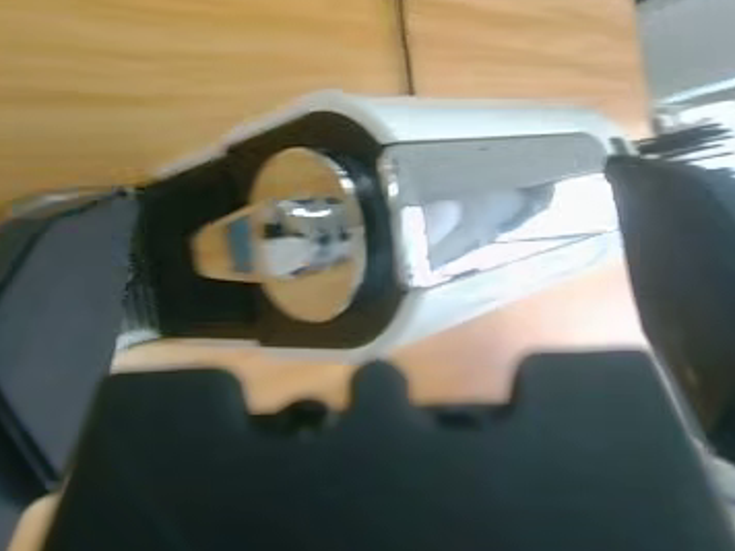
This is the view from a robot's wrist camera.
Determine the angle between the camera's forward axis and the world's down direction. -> approx. 46°
